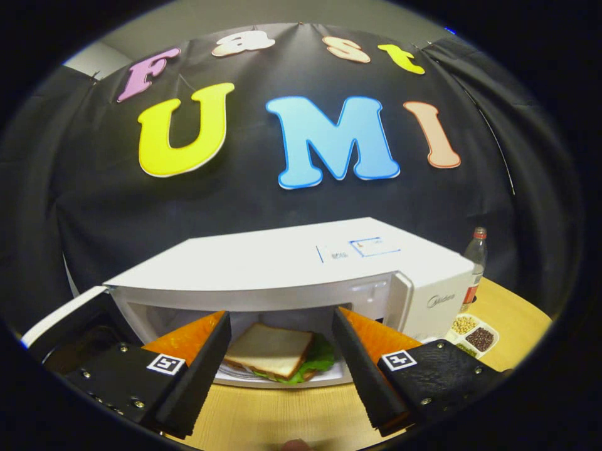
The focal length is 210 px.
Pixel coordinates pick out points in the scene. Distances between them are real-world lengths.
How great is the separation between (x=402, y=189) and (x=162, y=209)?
2.166 feet

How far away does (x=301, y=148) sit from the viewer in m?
0.479

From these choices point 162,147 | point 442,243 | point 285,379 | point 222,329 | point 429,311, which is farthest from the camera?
point 442,243

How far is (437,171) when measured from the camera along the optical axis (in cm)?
52.5

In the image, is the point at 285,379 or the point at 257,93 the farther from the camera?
the point at 257,93

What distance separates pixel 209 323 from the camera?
0.381 feet

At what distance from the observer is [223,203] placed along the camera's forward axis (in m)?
0.461

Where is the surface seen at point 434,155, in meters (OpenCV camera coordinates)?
(0.447, -0.262, 0.521)

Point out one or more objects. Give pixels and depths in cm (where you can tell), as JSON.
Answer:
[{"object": "microwave door", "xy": [63, 322]}, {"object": "sandwich", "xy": [273, 354]}, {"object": "white plate", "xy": [237, 375], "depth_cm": 20.7}, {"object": "bottle", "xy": [479, 260]}, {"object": "white microwave oven", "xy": [301, 269]}]

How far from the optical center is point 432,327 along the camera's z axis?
152mm

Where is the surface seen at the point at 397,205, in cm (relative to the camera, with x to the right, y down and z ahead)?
(27.1, -6.5, 51.7)

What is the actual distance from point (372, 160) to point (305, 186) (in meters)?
0.210

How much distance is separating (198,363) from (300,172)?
475 millimetres

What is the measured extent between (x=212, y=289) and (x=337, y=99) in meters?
0.616

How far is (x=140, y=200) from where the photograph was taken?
423 millimetres

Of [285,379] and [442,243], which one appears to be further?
[442,243]

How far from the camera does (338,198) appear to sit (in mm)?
498

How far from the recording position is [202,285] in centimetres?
16.4
